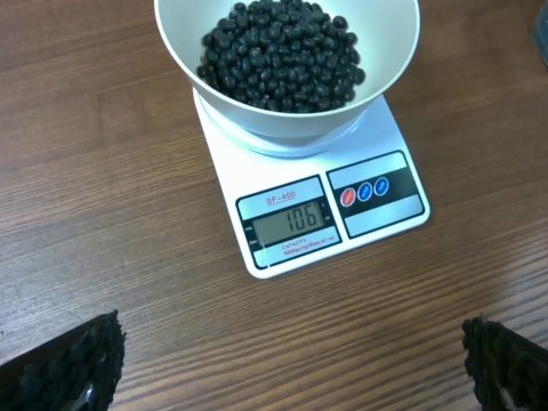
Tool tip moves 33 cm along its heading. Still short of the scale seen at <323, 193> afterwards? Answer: no
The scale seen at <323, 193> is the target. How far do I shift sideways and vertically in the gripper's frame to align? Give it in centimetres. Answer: 1.6 cm right, 4.5 cm down
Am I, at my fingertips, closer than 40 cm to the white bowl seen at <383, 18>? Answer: yes
